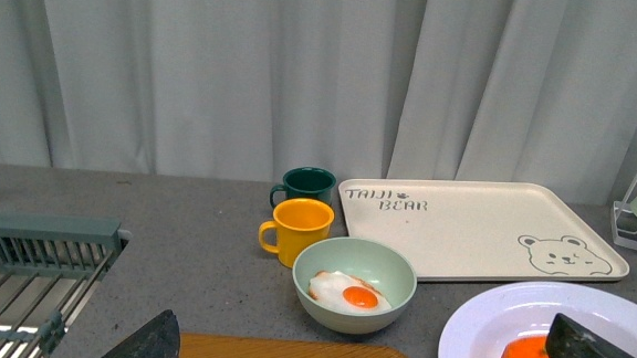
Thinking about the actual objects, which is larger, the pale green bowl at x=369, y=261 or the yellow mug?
the pale green bowl
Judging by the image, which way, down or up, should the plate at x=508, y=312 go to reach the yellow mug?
up
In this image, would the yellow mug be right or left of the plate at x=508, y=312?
left
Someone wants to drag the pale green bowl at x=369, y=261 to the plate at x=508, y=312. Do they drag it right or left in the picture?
right
